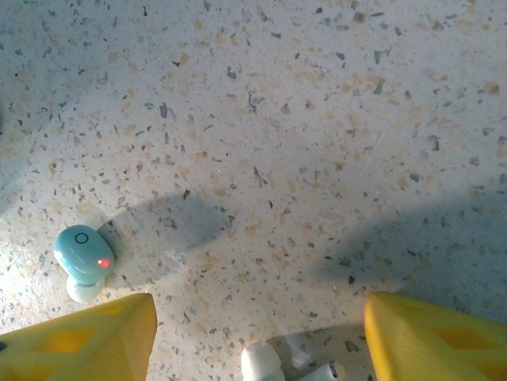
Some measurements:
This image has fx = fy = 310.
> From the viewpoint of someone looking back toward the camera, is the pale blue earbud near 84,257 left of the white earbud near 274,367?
No
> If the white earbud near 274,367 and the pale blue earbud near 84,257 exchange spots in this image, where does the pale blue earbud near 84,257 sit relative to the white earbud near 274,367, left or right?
Right
